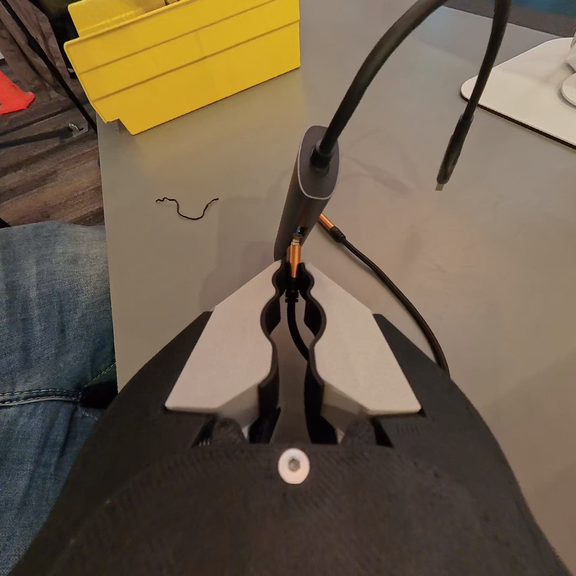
Input: What is the distance between the camera and the surface at x=153, y=215? (Unit: m)
Output: Close to 0.271 metres.
Input: Of the surface at x=32, y=70 and the surface at x=316, y=7, which one is farther from the camera?
Output: The surface at x=32, y=70 lies farther out.
Input: How far from the surface at x=32, y=70 is the surface at x=214, y=223? (Unit: m)
Output: It comes to 2.320 metres.
Input: Check which of the surface at x=20, y=206 and the surface at x=50, y=425 is farther from the camera.
Output: I think the surface at x=20, y=206.
